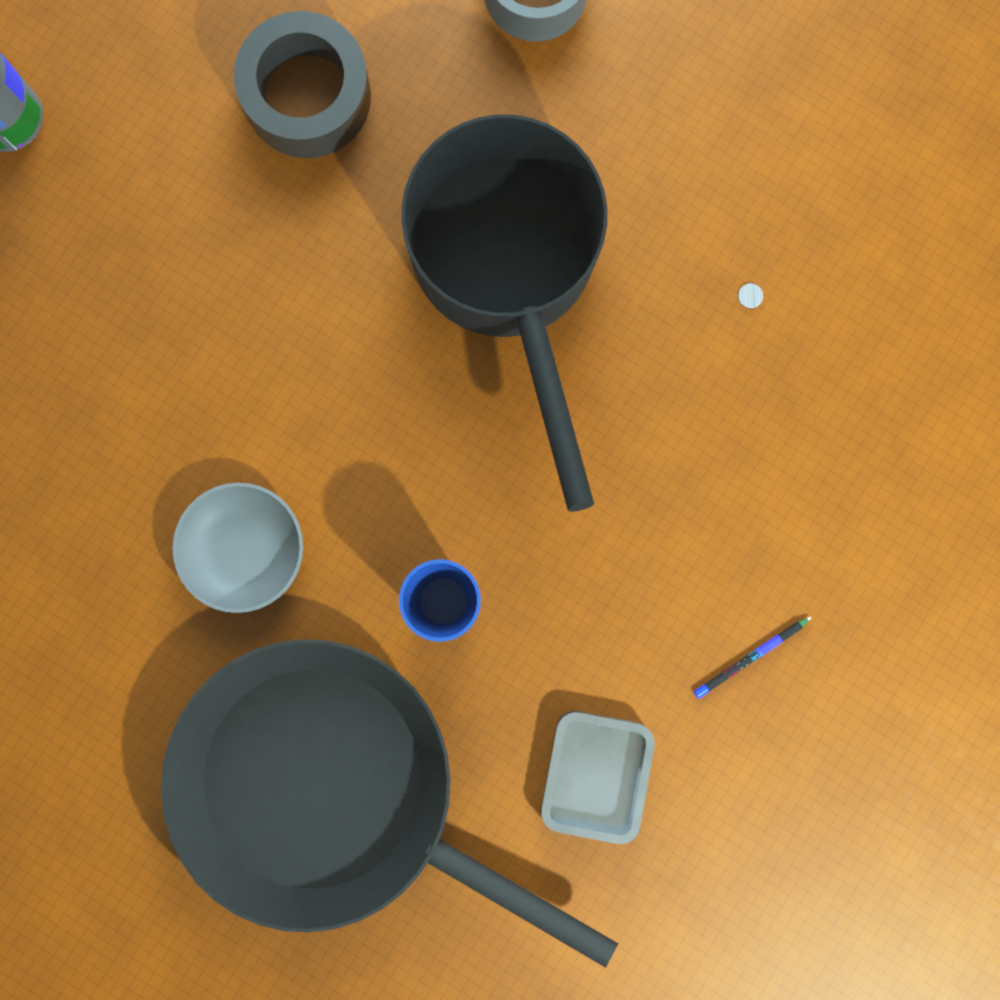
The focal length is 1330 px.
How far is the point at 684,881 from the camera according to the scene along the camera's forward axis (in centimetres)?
114.8

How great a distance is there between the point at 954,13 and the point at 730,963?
87.0 cm

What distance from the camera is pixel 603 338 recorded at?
3.890ft

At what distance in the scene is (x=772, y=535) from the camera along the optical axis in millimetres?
1173

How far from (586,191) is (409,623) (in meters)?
0.402

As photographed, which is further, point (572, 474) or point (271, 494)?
point (271, 494)

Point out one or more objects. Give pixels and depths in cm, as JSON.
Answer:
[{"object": "pen", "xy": [750, 658], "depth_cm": 115.6}, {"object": "tray", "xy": [597, 777], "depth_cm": 115.1}]

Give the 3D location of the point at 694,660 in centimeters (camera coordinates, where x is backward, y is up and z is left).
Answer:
(-116.3, -14.0, -17.0)

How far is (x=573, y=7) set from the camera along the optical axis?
1166 mm

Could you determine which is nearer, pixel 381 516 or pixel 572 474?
pixel 572 474

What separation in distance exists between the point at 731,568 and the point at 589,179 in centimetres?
35.7

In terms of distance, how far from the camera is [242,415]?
3.860 feet

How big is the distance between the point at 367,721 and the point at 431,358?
0.323m

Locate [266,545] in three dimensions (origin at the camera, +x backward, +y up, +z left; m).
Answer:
(-1.163, -0.040, 0.204)

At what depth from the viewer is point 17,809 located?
1146 mm

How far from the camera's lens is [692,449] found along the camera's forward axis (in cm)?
117.8

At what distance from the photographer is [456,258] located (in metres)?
1.186

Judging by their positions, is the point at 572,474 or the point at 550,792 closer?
the point at 572,474
